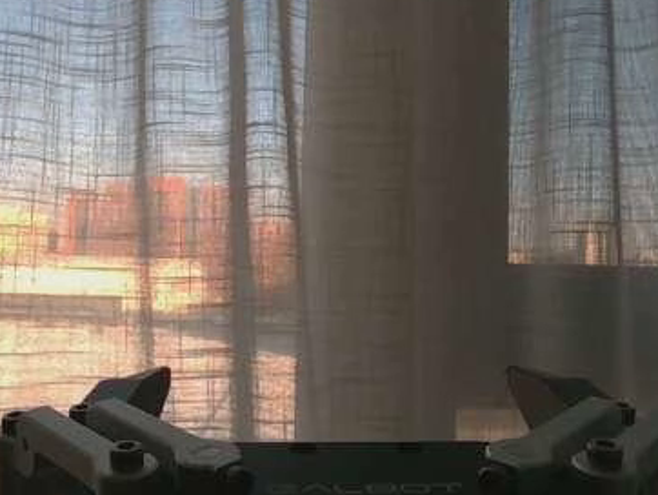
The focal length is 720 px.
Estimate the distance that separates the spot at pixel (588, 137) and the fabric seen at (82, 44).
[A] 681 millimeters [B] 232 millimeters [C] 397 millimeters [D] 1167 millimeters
[A] 681 millimeters
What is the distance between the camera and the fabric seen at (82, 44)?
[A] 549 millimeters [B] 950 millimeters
[B] 950 millimeters
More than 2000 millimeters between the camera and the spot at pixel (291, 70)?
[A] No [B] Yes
[A] No
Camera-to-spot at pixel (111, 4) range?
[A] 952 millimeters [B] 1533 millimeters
[A] 952 millimeters
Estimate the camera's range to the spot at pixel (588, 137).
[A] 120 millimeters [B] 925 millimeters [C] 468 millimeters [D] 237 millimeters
[B] 925 millimeters
